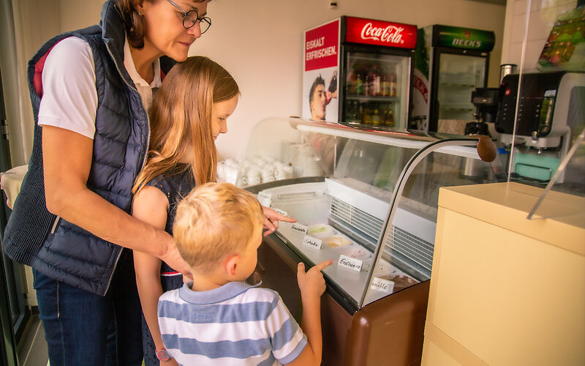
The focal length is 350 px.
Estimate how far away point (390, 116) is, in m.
4.750
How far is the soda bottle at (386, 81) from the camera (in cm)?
450.0
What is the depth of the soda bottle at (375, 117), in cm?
461.7
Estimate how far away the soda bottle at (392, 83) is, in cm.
454.7
